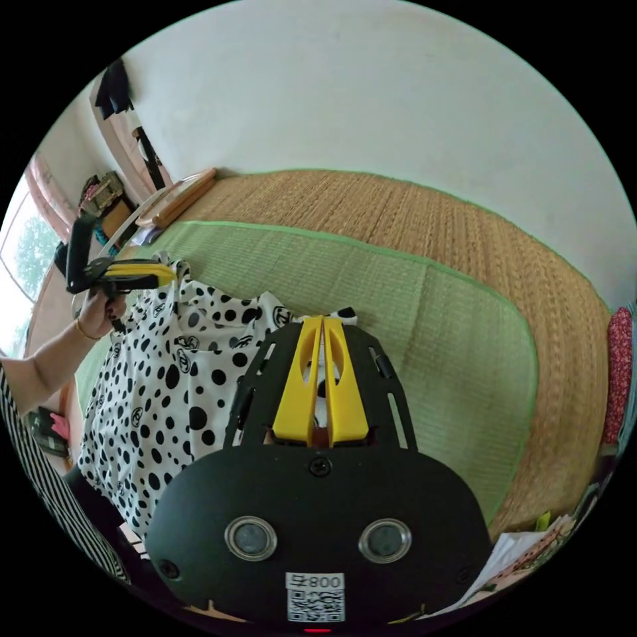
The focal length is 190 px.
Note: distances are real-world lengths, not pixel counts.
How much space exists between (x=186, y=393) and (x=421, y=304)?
343 millimetres

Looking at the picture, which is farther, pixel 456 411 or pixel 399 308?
pixel 399 308

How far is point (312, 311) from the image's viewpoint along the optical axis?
244 mm

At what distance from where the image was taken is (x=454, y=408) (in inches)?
6.42

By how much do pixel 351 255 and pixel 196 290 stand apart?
0.277m

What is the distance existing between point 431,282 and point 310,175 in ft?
1.432

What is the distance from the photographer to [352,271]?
26.0 centimetres

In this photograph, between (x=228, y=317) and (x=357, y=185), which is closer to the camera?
(x=228, y=317)

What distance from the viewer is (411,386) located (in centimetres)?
18.3

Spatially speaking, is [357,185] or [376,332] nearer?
[376,332]

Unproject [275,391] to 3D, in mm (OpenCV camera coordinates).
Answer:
(-18, 27, 72)

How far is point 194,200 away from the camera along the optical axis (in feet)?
1.676

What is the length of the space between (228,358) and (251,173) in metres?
0.675

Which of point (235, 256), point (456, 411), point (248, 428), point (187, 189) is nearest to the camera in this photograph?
point (248, 428)

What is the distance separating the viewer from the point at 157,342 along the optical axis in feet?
0.849

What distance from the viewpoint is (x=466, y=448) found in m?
0.140

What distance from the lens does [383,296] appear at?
0.774 feet

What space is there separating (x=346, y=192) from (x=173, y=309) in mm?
426

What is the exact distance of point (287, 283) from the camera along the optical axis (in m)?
0.271

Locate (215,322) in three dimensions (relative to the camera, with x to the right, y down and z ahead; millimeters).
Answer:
(-159, -3, 258)

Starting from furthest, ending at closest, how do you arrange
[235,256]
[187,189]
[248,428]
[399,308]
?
[187,189] → [235,256] → [399,308] → [248,428]

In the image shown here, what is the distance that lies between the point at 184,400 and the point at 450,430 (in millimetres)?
338

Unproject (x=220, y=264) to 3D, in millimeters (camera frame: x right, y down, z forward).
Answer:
(-192, -116, 320)
